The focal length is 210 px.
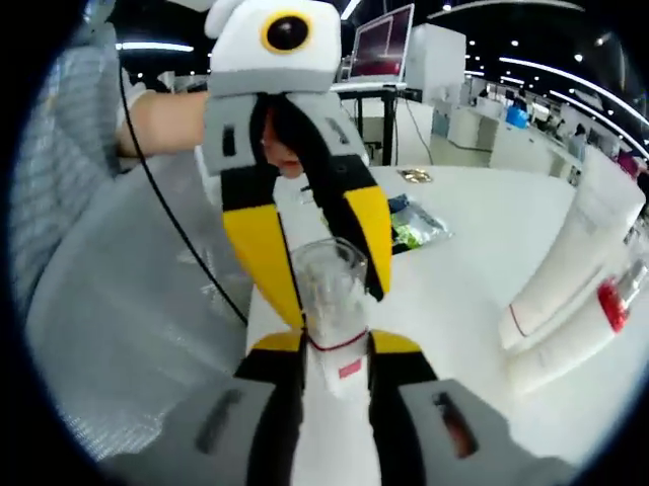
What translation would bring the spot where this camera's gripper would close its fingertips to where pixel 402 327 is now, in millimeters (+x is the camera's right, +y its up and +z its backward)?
(49, -27, -49)

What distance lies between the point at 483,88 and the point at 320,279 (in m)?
5.731

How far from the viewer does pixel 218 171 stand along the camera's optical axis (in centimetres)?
7.9

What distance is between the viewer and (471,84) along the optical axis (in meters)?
3.129

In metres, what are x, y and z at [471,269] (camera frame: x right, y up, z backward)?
(0.165, -0.039, -0.220)

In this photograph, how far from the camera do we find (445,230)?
0.275m

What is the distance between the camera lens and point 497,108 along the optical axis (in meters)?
1.979

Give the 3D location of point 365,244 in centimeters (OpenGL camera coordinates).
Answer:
(1.2, -0.3, -8.8)

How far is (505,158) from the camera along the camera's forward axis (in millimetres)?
1946

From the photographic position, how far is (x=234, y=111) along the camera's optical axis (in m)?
0.093

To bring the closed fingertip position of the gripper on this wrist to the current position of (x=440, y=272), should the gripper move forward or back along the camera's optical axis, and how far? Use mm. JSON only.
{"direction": "forward", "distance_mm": 94}

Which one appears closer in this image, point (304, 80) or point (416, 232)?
point (304, 80)

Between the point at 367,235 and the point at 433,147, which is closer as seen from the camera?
the point at 367,235

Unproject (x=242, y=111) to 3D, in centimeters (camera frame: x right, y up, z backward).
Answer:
(-5.2, 7.0, -9.4)

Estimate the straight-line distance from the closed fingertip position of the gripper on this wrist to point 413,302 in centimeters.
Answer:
9.5

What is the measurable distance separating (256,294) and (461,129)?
3.749 meters

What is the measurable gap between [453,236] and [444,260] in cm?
5.4

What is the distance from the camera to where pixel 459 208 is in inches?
12.55

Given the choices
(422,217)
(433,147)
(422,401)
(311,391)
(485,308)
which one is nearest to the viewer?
(422,401)

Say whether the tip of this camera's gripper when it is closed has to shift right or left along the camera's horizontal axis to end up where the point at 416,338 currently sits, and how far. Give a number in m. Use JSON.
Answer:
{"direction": "right", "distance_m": 0.061}

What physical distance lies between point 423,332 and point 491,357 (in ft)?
0.260

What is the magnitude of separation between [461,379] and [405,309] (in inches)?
3.61

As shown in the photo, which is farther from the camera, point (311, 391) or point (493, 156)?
point (493, 156)

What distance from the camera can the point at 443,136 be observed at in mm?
3297

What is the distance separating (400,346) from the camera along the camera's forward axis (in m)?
0.086

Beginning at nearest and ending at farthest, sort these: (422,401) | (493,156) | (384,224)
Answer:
(422,401) < (384,224) < (493,156)
